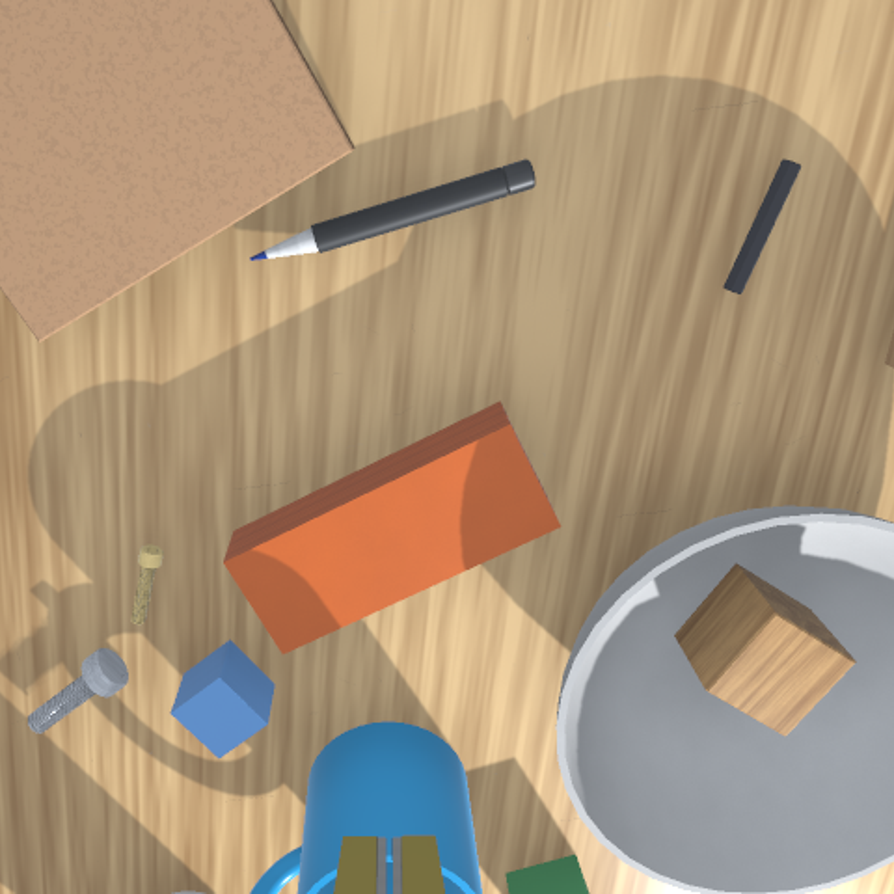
Based on this wrist cam shot, is the bolt at (146, 580) left of where the TCP is now? Answer in JSON.
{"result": true}
How far are the tips of the gripper jaws from the driver bit at (762, 226)? Answer in centimeters. Answer in JSON.
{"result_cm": 27}
gripper to the block at (762, 650): go left or go right? Answer in JSON.
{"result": "right"}
What planar move lines the claw up with the pen at (406, 211), no forward motion? Answer in centimeters. Answer in JSON. Positive means right and down.
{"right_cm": 1, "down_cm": -8}
